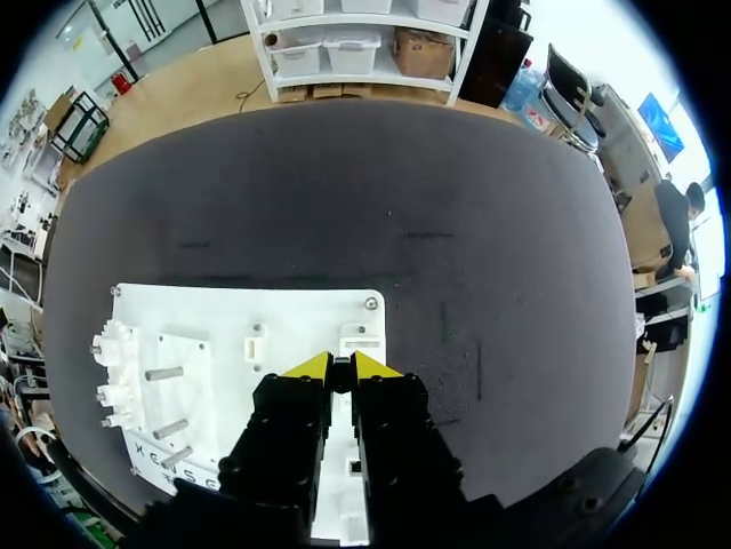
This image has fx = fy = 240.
In camera coordinates, the surface at (385, 154) has a depth of 219 mm.
The distance between the lens and the surface at (374, 257) is 193 mm.
The extra depth of the surface at (225, 110) over the surface at (263, 278) is 941 mm.
Comparing how far the surface at (552, 214) and the surface at (297, 294) are from the camera, the nearer is the surface at (297, 294).
